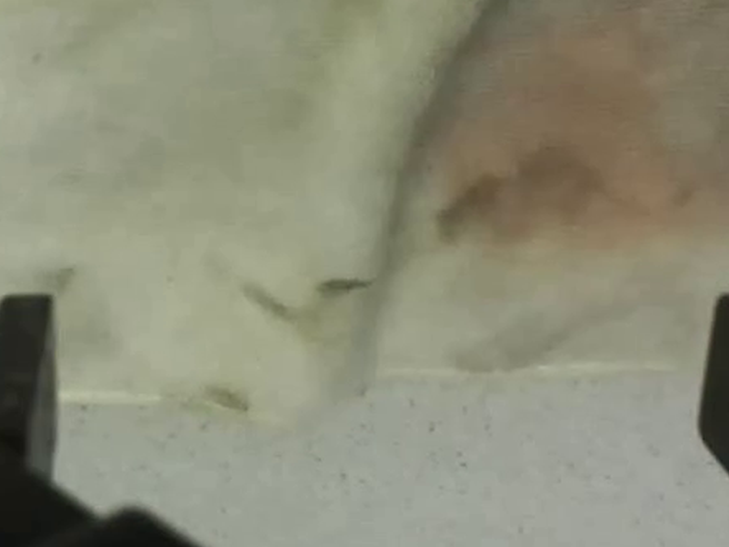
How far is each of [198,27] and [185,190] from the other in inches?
2.24

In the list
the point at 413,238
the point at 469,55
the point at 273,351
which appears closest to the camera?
the point at 469,55

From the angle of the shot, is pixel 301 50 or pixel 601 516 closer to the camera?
pixel 301 50

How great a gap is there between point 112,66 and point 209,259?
73 millimetres

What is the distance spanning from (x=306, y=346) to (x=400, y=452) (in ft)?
0.20

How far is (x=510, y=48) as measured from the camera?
1.104 ft

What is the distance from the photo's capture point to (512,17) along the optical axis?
33.2 cm

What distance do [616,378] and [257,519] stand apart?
145mm

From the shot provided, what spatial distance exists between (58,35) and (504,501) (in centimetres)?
24.5

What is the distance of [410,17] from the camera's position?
32.8 cm

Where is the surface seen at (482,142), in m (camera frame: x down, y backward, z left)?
(-0.038, -0.354, -0.033)

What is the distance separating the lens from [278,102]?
35.1cm

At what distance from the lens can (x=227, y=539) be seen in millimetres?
483

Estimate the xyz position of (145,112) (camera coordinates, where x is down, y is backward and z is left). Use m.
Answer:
(-0.049, -0.359, 0.066)

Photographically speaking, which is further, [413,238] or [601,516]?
[601,516]

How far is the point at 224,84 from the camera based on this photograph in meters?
0.35

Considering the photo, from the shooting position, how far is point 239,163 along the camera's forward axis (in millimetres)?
367

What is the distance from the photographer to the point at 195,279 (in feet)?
1.29

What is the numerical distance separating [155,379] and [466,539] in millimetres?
140

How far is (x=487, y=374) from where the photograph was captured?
43.3 centimetres

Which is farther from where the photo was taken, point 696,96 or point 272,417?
point 272,417

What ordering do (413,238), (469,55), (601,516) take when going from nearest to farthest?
(469,55), (413,238), (601,516)

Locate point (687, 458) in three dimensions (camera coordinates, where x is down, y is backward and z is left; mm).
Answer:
(64, -461, -111)
